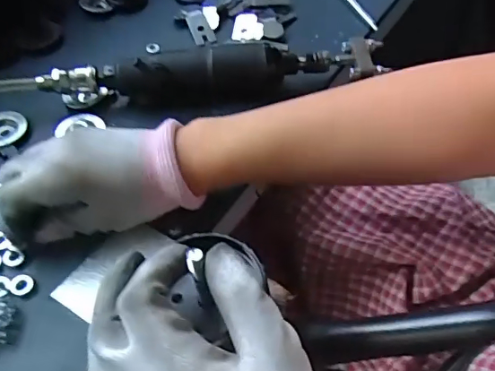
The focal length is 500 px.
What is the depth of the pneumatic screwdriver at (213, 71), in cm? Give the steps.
Edge pixels: (37, 89), (370, 56)
Physical size across the line of sight ~ 28.3 cm
Size in the image = sqrt((370 - 37)**2 + (89 - 56)**2) = 335 px
Distance from the camera = focal length * physical size / size in the image = 500 * 28.3 / 335 = 42.2 cm
